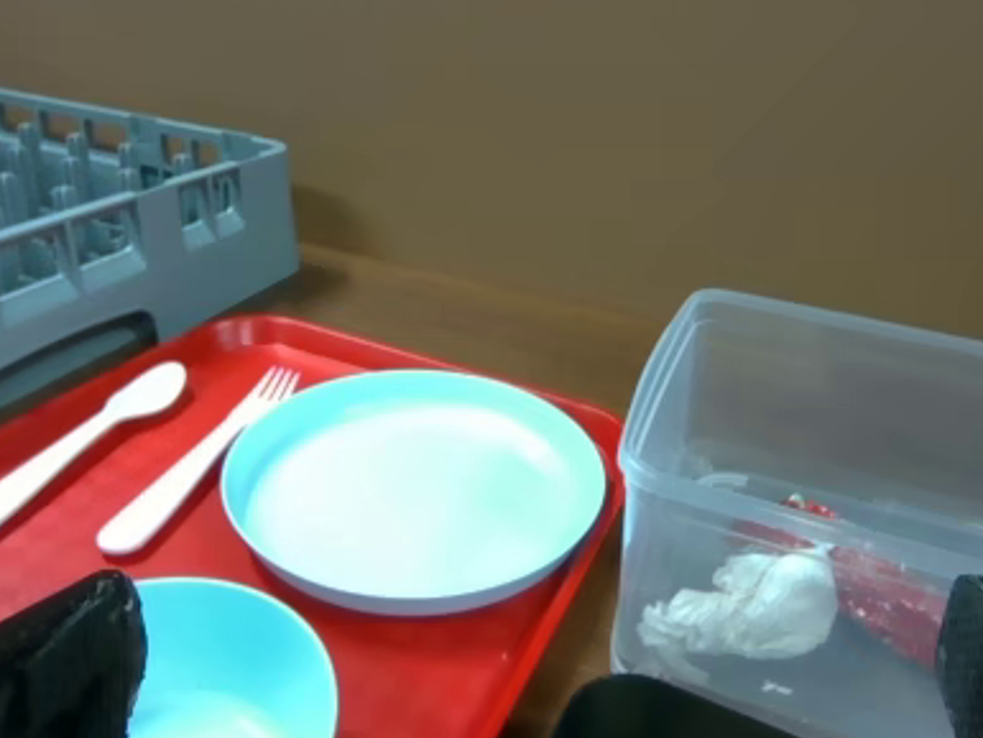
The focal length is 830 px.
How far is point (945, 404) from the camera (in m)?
0.404
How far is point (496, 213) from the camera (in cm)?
65.5
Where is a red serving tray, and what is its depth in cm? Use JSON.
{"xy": [432, 672], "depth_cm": 31.7}
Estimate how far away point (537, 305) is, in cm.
64.6
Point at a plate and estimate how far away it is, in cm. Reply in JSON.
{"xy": [414, 481], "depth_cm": 42.0}
